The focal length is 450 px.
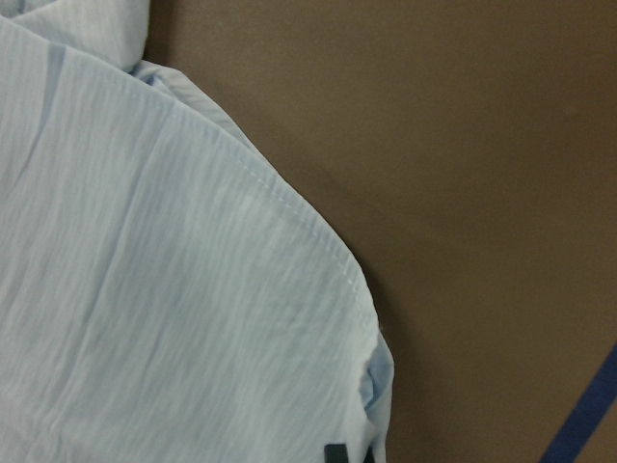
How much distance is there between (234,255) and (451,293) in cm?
8.7

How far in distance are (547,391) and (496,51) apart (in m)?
0.127

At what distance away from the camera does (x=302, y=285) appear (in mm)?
177

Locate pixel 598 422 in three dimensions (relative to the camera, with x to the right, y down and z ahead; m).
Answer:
(0.105, 0.070, 0.161)

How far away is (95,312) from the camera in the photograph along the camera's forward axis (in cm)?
19.6

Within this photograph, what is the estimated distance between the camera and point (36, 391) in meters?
0.204

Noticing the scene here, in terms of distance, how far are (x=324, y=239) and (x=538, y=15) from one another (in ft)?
0.371

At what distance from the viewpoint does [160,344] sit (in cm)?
19.0

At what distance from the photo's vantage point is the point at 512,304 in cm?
16.6

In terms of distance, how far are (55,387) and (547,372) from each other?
0.680 ft

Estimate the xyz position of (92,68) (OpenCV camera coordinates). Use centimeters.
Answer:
(-9.4, -7.0, 19.1)

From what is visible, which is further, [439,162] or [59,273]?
[59,273]

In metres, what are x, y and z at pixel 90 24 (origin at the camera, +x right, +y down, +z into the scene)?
(-0.095, -0.089, 0.193)

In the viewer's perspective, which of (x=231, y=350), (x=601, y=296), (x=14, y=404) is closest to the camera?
(x=601, y=296)

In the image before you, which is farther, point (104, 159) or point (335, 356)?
point (104, 159)

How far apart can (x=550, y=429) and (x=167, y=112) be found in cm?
19.4

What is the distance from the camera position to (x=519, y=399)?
0.167 metres

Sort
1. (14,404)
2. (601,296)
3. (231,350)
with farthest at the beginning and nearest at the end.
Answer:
(14,404) → (231,350) → (601,296)

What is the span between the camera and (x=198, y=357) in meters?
0.187

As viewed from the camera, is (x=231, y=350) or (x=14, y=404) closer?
(x=231, y=350)

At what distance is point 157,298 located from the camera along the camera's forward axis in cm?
19.0

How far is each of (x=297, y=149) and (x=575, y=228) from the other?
0.353 ft

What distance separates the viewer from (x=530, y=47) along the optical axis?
0.162 m
